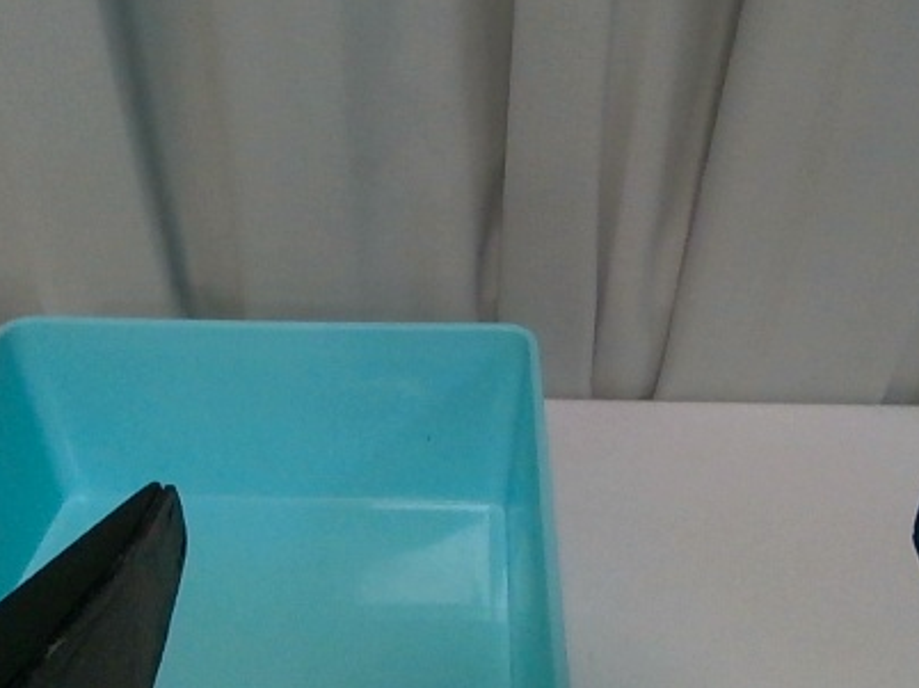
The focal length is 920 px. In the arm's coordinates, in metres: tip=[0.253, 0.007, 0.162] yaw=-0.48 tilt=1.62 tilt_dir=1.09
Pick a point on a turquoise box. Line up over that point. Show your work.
Turquoise box: at (270, 412)
Where the gripper would land: below the image
Error right in the image ≈ -0.090 m
Error up in the image ≈ 0.282 m
Image right, in the arm's axes = (cos(yaw), sin(yaw)) = (cos(-0.48), sin(-0.48)) = (0.887, -0.462)
Image up, in the arm's axes = (-sin(yaw), cos(yaw)) = (0.462, 0.887)
Move = error right × image right + error up × image up = -0.090 × (0.887, -0.462) + 0.282 × (0.462, 0.887) = (0.050, 0.292) m
New position = tip + move = (0.253, 0.007) + (0.050, 0.292) = (0.303, 0.299) m
Distance to move = √(0.050² + 0.292²) = 0.296 m
Already lined up (within 0.02 m)? 0.296 ≥ 0.02, so no
